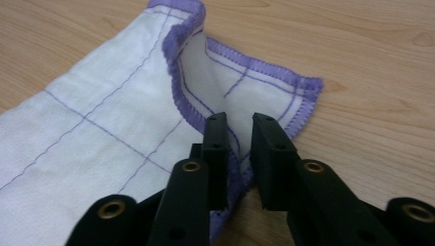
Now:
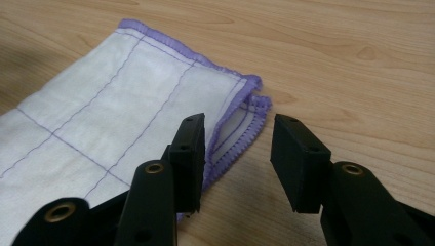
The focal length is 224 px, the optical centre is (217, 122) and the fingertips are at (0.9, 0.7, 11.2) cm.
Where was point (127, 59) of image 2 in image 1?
[158, 40]
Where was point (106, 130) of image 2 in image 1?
[142, 114]
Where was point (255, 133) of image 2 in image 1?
[306, 118]
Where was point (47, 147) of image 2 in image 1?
[80, 131]
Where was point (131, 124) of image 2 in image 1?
[169, 109]
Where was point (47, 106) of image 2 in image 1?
[77, 88]
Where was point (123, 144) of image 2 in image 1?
[162, 129]
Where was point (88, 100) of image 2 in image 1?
[120, 83]
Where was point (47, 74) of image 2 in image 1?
[73, 57]
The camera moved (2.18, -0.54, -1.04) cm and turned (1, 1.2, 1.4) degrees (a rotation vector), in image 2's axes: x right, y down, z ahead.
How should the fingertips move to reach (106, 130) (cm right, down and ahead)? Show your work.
Match in image 1: (142, 114)
Lens distortion: small
Corrected for the turn = (142, 114) rotated by (-1, -1.2, -1.4) degrees = (137, 120)
Shift in x = 137 − 106 = 31 px
Pixels from centre = 137 − 217 = -80 px
Depth = (focal length × move right − pixels from centre × move ahead) ÷ shift = (224 × 2.18 − (-80) × (-1.04)) ÷ 31 = (488.32 − 83.2) ÷ 31 = 405.12 ÷ 31 = 13.1 cm
Right of the camera = (x − centre x) × depth ÷ focal length = (106 − 217) × 13.1 ÷ 224 = -6.5 cm
Down from the camera = (y − centre y) × depth ÷ focal length = (130 − 122) × 13.1 ÷ 224 = 0.5 cm
From the fingertips = (right, down, depth) − fingertips = (-6.5, 0.5, 13.1) − (0.9, 0.7, 11.2) = (-7.4, -0.2, 1.9) cm
Between the fingers? no
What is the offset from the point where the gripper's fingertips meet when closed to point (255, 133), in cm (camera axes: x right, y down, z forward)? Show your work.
Match in image 1: (306, 118)
Lens distortion: small
Corrected for the turn = (306, 118) rotated by (-1, -1.2, -1.4) degrees = (301, 120)
Shift in x = 301 − 255 = 46 px
Pixels from centre = 301 − 217 = 84 px
Depth = (focal length × move right − pixels from centre × move ahead) ÷ shift = (224 × 2.18 − 84 × (-1.04)) ÷ 46 = (488.32 − (-87.36)) ÷ 46 = 575.68 ÷ 46 = 12.5 cm
Right of the camera = (x − centre x) × depth ÷ focal length = (255 − 217) × 12.5 ÷ 224 = 2.1 cm
Down from the camera = (y − centre y) × depth ÷ focal length = (133 − 122) × 12.5 ÷ 224 = 0.6 cm
From the fingertips = (right, down, depth) − fingertips = (2.1, 0.6, 12.5) − (0.9, 0.7, 11.2) = (1.2, -0.1, 1.3) cm
Between the fingers? maybe
